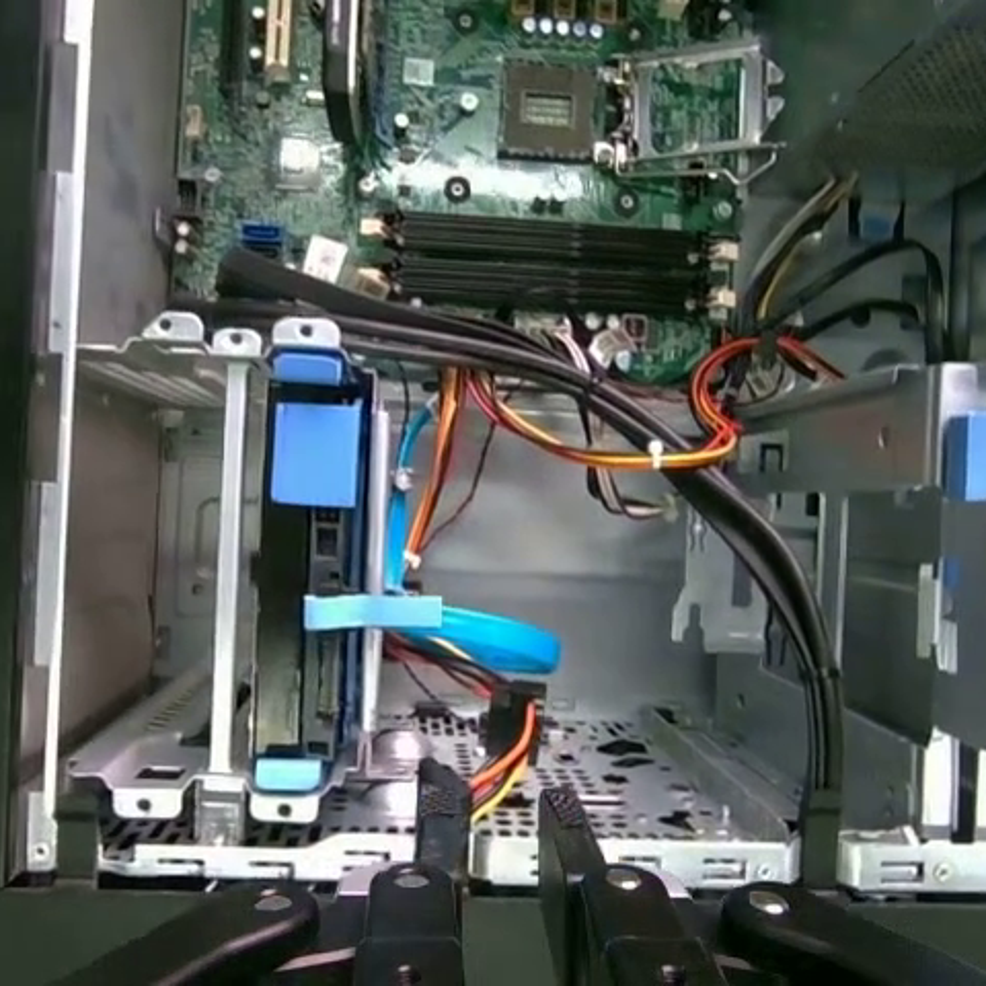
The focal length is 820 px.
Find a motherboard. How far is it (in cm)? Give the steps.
Location: (533, 163)
Edges: (180, 143), (740, 197)
Apparent span = √((740 − 180)² + (197 − 143)²) = 563 px
Physical span ≈ 24.7 cm
Depth = focal length × physical span / apparent span = 820 × 24.7 / 563 = 36.0 cm
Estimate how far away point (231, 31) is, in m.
0.344
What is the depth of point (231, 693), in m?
0.214
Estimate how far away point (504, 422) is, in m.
0.287
